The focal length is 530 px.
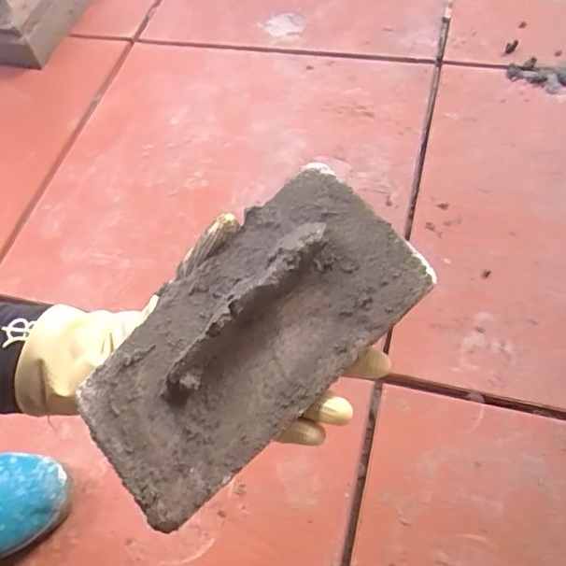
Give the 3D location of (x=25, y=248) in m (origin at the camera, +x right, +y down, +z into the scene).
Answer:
(-0.321, -0.043, 0.659)

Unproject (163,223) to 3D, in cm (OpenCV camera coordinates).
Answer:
(-15.2, -7.5, 67.2)

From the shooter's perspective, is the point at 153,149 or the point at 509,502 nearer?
the point at 509,502

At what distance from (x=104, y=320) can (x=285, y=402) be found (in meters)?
0.15

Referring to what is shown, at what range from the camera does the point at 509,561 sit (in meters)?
0.45

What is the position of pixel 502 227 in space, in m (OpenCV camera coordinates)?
(0.253, -0.064, 0.607)

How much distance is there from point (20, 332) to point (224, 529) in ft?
0.89

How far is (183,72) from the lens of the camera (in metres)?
0.82

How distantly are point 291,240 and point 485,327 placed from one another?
353 mm

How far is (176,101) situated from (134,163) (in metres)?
0.12

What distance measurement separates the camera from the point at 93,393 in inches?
12.27

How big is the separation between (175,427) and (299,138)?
0.51 m

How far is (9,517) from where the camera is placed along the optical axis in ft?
1.57

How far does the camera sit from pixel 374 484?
49.1cm

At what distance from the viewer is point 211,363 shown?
0.976ft

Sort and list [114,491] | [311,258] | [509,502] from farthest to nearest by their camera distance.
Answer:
[114,491]
[509,502]
[311,258]

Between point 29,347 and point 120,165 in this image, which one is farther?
point 120,165

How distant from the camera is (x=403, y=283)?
0.28m

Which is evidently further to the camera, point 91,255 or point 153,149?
point 153,149

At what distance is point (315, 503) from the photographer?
489 mm

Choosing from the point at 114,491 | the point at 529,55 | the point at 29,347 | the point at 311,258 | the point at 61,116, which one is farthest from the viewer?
the point at 61,116

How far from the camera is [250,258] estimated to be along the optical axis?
0.986 ft

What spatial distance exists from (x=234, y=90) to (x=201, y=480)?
652mm
